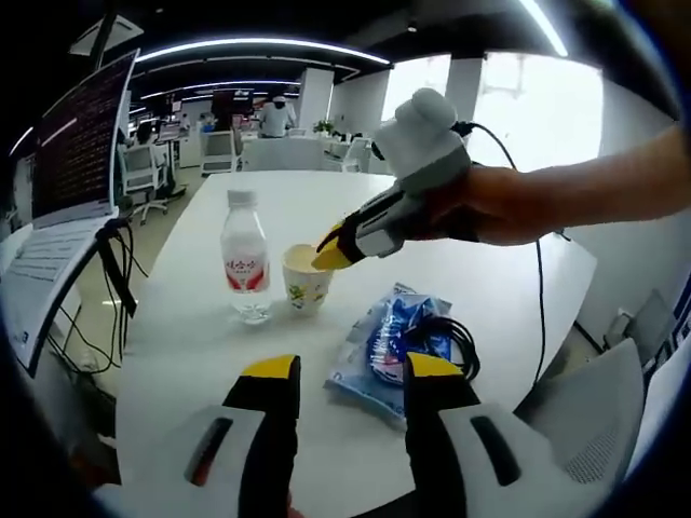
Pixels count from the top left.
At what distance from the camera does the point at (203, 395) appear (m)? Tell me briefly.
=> I'd say 0.17 m.
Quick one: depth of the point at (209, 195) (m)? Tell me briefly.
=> The depth is 0.64 m.
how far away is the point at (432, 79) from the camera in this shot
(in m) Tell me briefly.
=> 2.82 m.
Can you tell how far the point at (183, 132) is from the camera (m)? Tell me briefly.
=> 3.80 m.
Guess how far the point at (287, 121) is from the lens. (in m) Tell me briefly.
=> I'd say 2.40 m.
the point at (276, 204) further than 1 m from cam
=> No.
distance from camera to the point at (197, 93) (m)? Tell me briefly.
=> 3.86 m.
